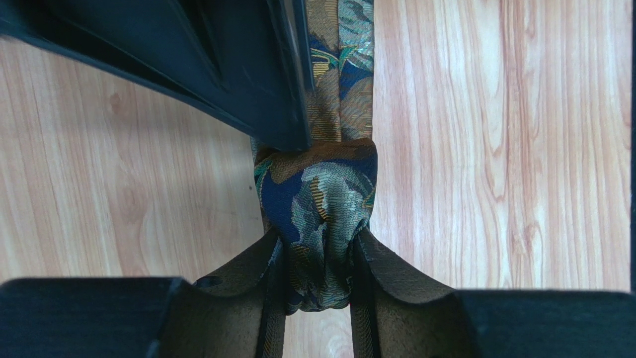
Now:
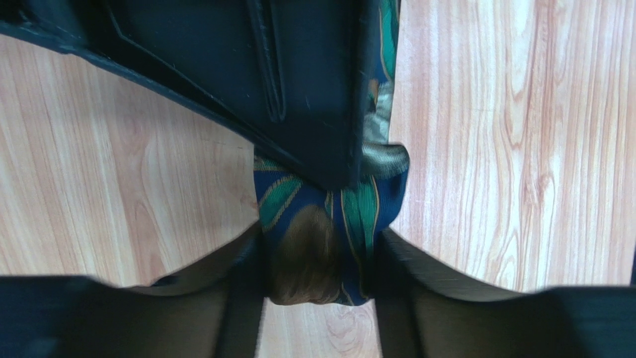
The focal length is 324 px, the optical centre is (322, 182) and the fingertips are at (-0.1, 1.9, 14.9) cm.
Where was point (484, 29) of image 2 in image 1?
[459, 93]
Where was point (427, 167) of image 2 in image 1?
[414, 223]
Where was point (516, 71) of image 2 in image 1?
[493, 129]
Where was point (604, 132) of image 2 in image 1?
[584, 181]
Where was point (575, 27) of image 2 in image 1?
[544, 87]
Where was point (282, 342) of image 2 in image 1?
out of view
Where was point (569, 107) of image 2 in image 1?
[547, 159]
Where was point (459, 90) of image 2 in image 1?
[440, 149]
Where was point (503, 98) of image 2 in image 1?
[482, 154]
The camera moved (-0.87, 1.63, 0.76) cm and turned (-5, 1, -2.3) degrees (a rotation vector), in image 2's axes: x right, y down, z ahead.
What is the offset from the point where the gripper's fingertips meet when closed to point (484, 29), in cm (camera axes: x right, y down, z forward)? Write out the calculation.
Same point in image 1: (459, 93)
Lens distortion: small
With the camera's turn undone = (459, 93) rotated by (5, -1, 2.3) degrees = (460, 68)
Parallax in y = 68 − 29 = 39 px
Pixels from centre = 68 − 182 = -114 px
Depth = (focal length × move down − pixels from centre × move ahead) ÷ parallax = (324 × 1.63 − (-114) × 0.76) ÷ 39 = (528.12 − (-86.64)) ÷ 39 = 614.76 ÷ 39 = 15.8 cm
Right of the camera ≈ 8.0 cm
Down from the camera ≈ -7.6 cm
Offset = (right, down, depth) − fingertips = (8.0, -7.6, 15.8) − (-0.1, 1.9, 14.9) = (8.1, -9.5, 0.9) cm
Between the fingers? no
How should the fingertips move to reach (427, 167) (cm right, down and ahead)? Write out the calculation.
Same point in image 1: (414, 223)
Lens distortion: small
With the camera's turn undone = (414, 223) rotated by (5, -1, 2.3) degrees = (406, 198)
Parallax in y = 198 − 167 = 31 px
Pixels from centre = 198 − 182 = 16 px
Depth = (focal length × move down − pixels from centre × move ahead) ÷ parallax = (324 × 1.63 − 16 × 0.76) ÷ 31 = (528.12 − 12.16) ÷ 31 = 515.96 ÷ 31 = 16.6 cm
Right of the camera = (x − centre x) × depth ÷ focal length = (427 − 322) × 16.6 ÷ 324 = 5.4 cm
Down from the camera = (y − centre y) × depth ÷ focal length = (167 − 182) × 16.6 ÷ 324 = -0.8 cm
Offset = (right, down, depth) − fingertips = (5.4, -0.8, 16.6) − (-0.1, 1.9, 14.9) = (5.5, -2.7, 1.7) cm
Between the fingers? no
